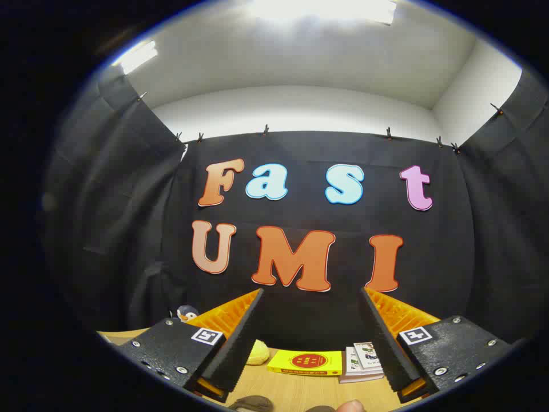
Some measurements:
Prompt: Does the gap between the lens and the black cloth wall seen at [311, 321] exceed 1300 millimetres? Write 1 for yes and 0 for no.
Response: 0

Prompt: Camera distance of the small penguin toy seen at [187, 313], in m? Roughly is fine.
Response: roughly 0.58 metres

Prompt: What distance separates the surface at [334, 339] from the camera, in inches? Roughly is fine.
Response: roughly 23 inches

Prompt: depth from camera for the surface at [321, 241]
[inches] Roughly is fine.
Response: roughly 31 inches

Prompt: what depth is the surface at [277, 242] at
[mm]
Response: roughly 840 millimetres

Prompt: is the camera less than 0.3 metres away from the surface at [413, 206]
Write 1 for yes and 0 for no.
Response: 0

